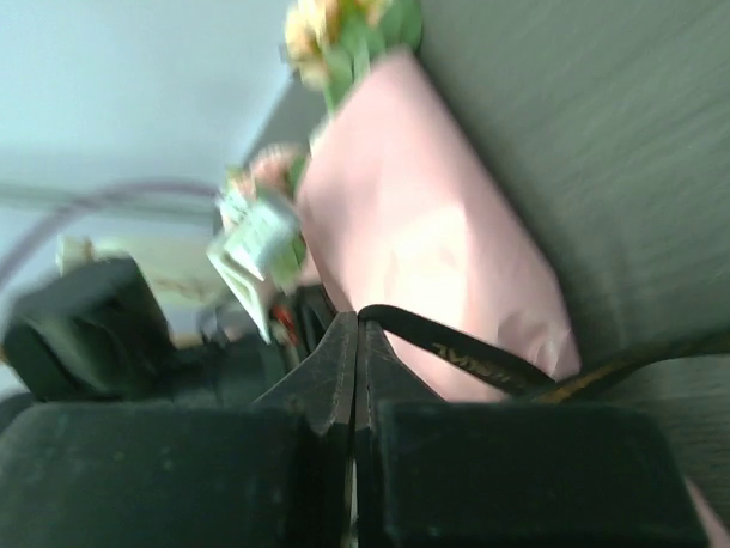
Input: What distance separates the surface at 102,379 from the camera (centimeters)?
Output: 23.0
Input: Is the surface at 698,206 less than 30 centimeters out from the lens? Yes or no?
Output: yes
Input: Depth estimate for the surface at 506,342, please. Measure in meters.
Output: 0.212
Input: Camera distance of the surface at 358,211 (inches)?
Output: 12.3
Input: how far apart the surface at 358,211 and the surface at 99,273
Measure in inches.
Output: 6.2
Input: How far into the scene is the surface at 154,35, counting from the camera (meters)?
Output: 0.544
